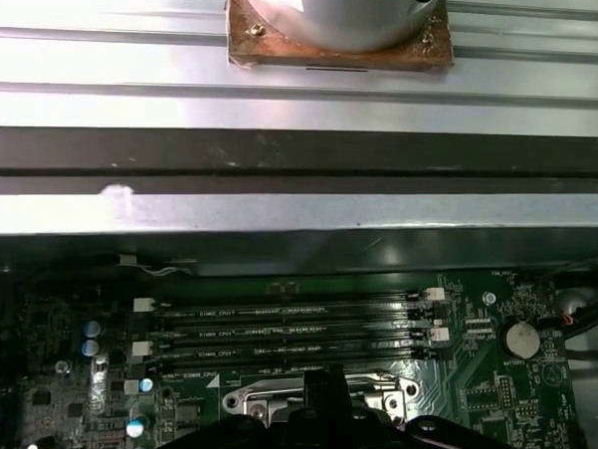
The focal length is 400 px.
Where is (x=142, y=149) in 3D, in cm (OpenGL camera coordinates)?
(-2.7, 1.3, -6.7)

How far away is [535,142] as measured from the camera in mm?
77

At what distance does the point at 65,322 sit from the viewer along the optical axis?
0.197 m

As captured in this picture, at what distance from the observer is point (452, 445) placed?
9.9 cm

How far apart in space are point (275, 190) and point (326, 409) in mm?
76

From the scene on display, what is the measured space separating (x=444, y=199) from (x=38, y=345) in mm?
207

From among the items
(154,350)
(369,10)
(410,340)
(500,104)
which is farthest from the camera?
(500,104)

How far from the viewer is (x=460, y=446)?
0.098m

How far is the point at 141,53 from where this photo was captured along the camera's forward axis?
26.2cm

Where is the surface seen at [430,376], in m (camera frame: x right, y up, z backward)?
(0.071, -0.083, -0.211)

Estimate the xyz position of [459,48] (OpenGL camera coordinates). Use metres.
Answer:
(0.119, 0.130, -0.292)

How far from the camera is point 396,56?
27.4 cm

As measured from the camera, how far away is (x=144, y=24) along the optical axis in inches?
10.52

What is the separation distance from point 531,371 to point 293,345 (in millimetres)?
137

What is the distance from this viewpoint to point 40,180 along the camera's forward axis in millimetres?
66

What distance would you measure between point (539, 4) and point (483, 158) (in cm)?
32.3

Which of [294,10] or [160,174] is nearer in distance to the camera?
[160,174]

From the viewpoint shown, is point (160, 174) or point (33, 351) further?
point (33, 351)

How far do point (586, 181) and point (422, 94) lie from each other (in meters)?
0.221

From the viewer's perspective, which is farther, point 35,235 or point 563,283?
point 563,283

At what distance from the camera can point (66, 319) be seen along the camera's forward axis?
7.78 inches

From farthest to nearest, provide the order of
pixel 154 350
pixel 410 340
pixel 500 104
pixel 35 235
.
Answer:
1. pixel 500 104
2. pixel 410 340
3. pixel 154 350
4. pixel 35 235
